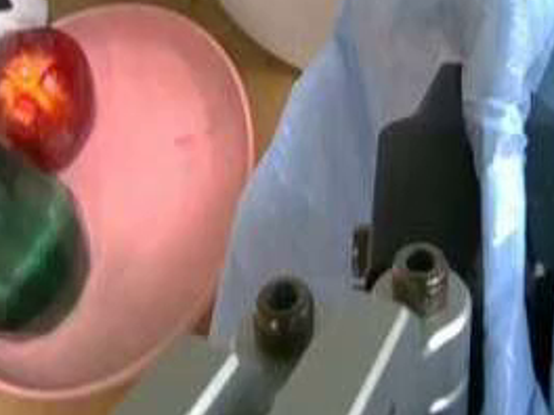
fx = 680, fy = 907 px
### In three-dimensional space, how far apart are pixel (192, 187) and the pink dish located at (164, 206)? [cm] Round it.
2

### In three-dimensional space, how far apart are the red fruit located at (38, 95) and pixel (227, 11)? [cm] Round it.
14

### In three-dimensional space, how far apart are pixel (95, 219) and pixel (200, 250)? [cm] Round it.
8

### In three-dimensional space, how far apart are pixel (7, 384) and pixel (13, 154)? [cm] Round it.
10

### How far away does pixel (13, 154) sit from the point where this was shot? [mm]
413

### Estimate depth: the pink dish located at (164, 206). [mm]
481

